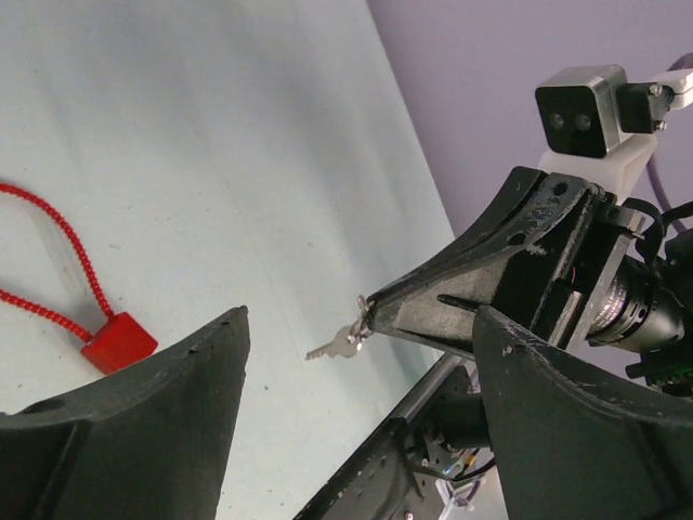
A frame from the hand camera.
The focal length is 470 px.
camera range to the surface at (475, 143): 30.1 inches
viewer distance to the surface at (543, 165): 10.4 inches
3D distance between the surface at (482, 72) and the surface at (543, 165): 21.3 inches
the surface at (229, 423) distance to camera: 5.0 inches
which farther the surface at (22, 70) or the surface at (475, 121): the surface at (475, 121)
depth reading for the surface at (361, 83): 26.1 inches
